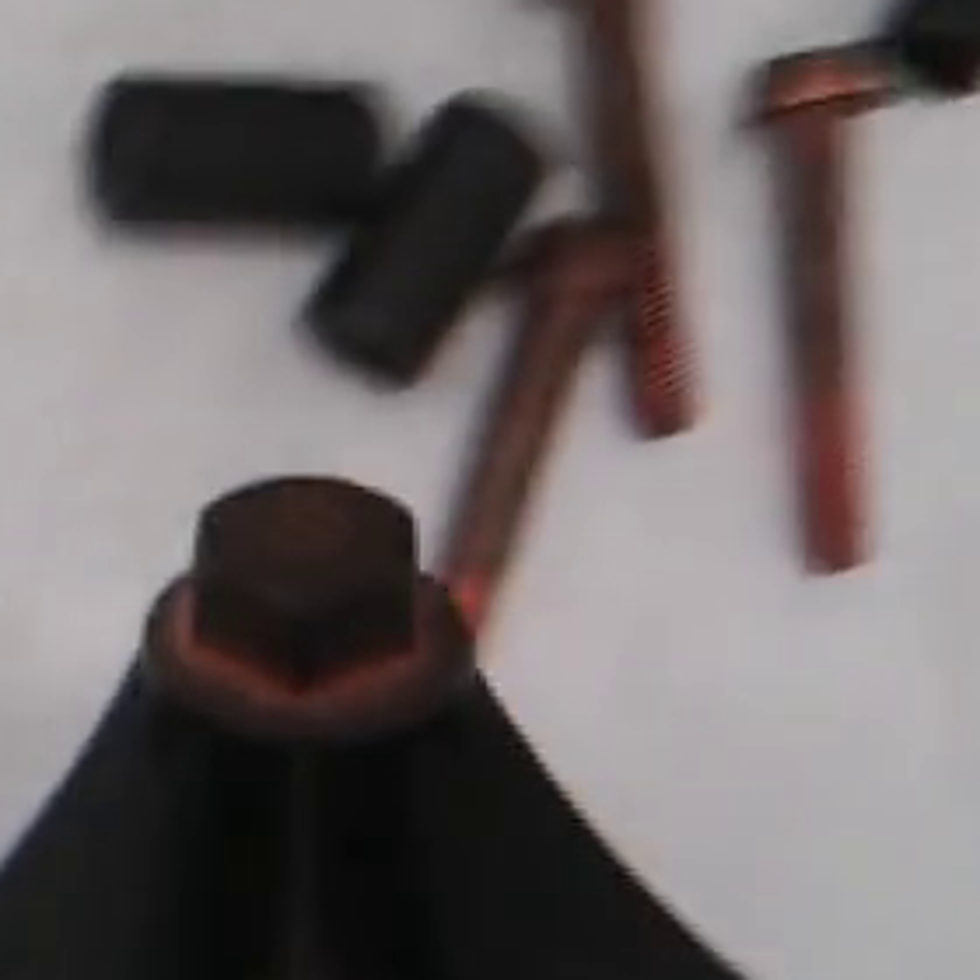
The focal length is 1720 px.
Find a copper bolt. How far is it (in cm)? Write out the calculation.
Location: (820, 89)
Edges: (801, 507), (828, 53)
Size in pixels = √((828 − 801)² + (507 − 53)²) = 455 px
Actual size ≈ 6.1 cm
Depth = focal length × actual size ÷ size in pixels = 1720 × 6.1 ÷ 455 = 23.1 cm
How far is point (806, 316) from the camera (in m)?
0.222
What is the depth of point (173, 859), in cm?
8.7
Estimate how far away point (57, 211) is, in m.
0.192
